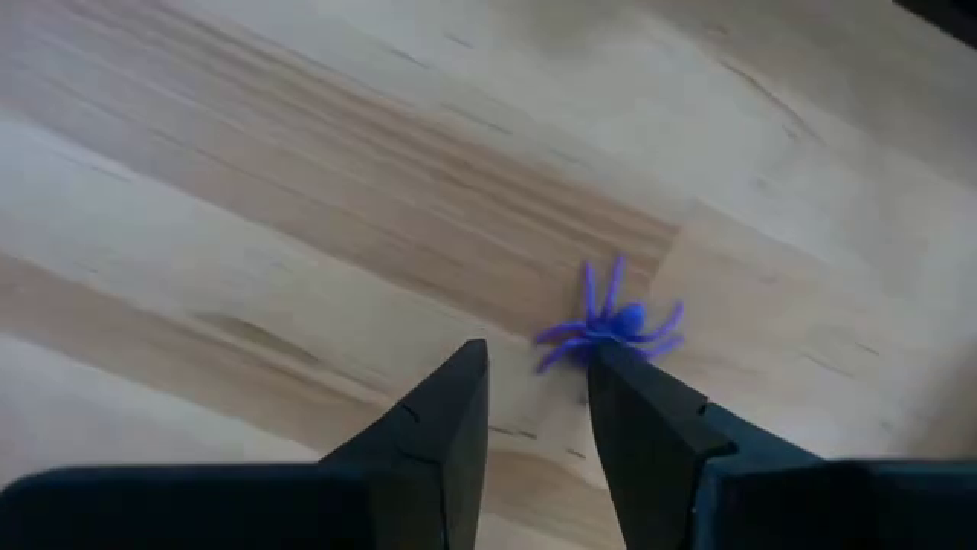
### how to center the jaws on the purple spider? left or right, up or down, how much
0.6 in right, then 0.2 in up

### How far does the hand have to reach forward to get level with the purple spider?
0.3 in

